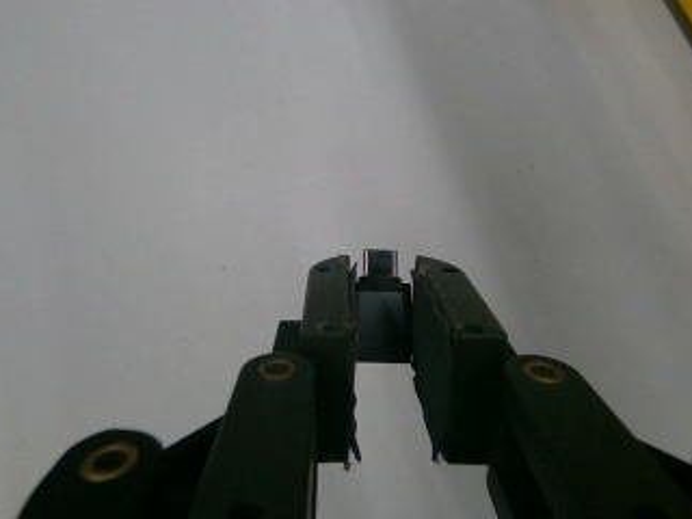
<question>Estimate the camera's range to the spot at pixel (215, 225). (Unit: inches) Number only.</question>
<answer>7.1</answer>
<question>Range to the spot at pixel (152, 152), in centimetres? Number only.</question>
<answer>18.8</answer>
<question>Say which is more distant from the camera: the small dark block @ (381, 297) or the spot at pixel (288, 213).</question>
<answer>spot at pixel (288, 213)</answer>
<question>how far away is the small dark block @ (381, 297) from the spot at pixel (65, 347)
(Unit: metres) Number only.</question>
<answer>0.137</answer>
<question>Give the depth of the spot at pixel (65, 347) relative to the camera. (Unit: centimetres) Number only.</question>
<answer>16.9</answer>
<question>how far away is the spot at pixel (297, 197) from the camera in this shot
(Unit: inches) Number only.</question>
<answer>7.2</answer>
